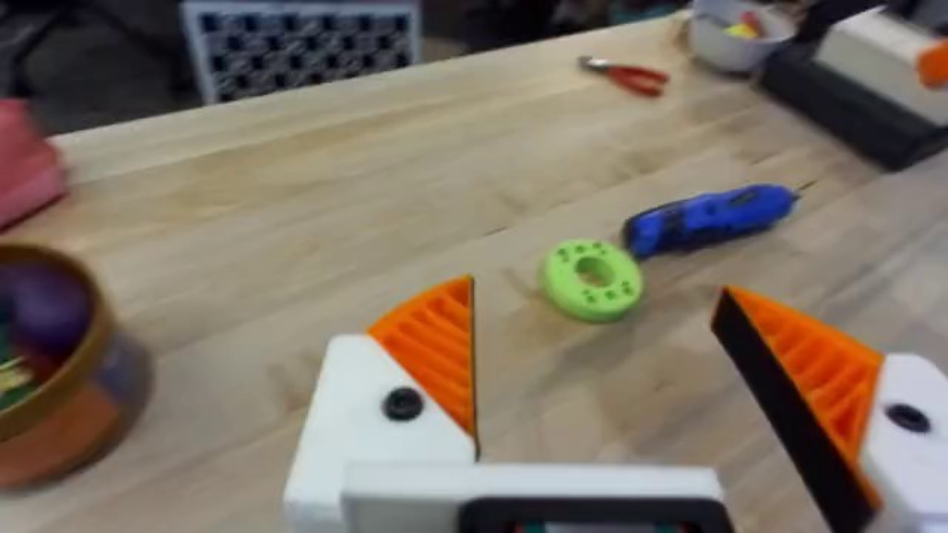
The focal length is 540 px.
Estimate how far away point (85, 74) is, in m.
2.06
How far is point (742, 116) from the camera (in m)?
0.75
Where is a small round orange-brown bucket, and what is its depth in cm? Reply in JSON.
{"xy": [67, 422], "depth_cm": 31.7}
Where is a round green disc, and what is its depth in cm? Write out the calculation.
Location: (590, 274)
Opposite edges: (546, 257), (634, 301)
Size in pixels = sqrt((634 - 546)^2 + (301 - 257)^2) = 98 px
Actual size: about 8.5 cm
Depth = focal length * actual size / size in pixels = 540 * 8.5 / 98 = 46.8 cm
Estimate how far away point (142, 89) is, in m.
2.05
